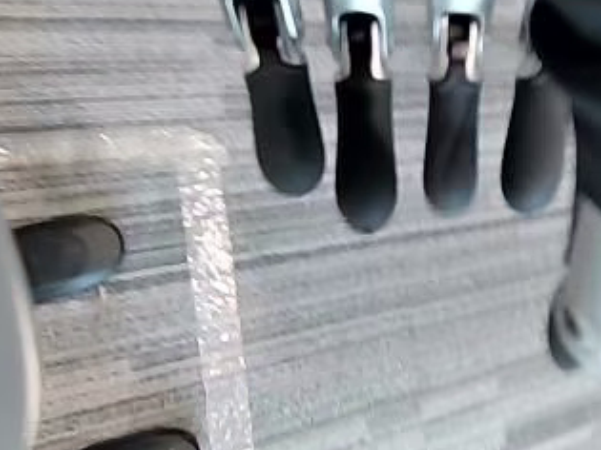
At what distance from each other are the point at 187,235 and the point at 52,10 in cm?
23.1

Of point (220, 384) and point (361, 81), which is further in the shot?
point (220, 384)

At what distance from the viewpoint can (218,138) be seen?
597 millimetres

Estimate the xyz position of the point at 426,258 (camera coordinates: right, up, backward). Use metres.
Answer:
(0.148, -0.039, -0.663)

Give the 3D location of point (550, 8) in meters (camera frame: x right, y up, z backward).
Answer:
(0.036, 0.031, -0.076)

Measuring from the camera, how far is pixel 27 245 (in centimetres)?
53.6

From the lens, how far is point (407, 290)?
2.159 feet

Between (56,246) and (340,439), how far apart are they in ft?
1.11

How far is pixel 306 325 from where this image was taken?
0.63m

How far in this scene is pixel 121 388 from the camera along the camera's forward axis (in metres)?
0.58

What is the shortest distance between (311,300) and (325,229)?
0.247 feet

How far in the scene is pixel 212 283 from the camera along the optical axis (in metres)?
0.60

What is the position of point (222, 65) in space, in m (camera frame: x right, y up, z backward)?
(-0.075, 0.161, -0.594)

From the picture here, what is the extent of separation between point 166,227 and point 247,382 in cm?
17.2

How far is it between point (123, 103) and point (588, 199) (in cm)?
52.8

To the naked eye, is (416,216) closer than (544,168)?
No

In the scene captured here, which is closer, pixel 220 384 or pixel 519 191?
pixel 519 191

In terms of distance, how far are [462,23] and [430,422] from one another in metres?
0.62

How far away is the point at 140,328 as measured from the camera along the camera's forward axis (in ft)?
1.92

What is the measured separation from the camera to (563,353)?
138mm

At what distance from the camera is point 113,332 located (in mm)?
578
